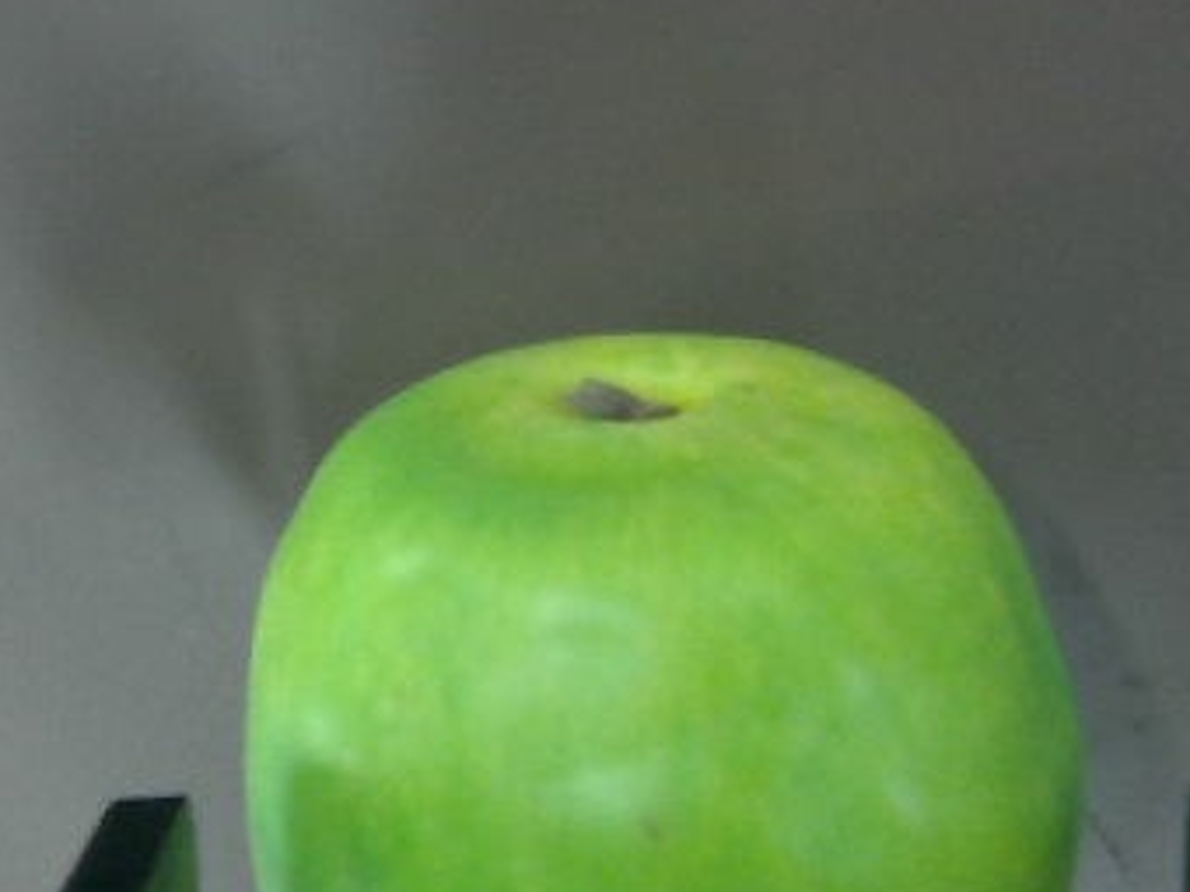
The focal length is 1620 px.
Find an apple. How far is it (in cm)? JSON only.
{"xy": [666, 746], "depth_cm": 13.7}
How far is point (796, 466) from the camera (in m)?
0.151
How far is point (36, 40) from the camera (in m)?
0.174
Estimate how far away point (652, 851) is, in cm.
13.6
